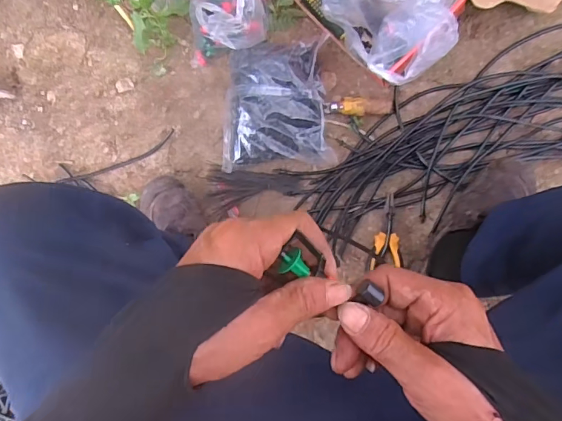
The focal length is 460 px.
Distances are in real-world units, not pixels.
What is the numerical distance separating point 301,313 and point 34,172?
29.16 inches

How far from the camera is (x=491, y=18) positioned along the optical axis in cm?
74.4

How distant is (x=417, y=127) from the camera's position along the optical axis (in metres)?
0.730

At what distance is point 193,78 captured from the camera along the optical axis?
812 mm

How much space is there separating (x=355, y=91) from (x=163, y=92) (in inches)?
13.25

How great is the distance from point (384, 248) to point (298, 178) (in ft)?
0.600

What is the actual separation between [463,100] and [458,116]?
30 mm

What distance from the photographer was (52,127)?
830 millimetres

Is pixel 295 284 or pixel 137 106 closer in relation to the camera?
pixel 295 284

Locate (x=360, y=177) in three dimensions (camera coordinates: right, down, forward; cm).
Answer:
(13.1, -5.4, 76.1)

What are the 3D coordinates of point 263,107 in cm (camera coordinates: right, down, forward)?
(-2.9, -16.5, 73.8)

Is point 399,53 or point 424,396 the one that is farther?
point 399,53

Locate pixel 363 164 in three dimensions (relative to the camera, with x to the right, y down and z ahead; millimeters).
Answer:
(135, -75, 760)

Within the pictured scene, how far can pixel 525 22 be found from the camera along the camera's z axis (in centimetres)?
73.4

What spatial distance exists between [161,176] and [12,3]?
1.451 feet

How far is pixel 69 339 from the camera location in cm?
30.0

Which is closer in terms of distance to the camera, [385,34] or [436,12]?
[436,12]

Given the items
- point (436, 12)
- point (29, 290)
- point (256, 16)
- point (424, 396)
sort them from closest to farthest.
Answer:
point (424, 396) < point (29, 290) < point (436, 12) < point (256, 16)

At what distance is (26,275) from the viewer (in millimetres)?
305

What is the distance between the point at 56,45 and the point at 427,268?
75.6 cm

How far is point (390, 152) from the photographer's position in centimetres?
74.5

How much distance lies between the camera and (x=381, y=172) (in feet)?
2.475

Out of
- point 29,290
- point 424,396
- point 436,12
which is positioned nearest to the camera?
point 424,396
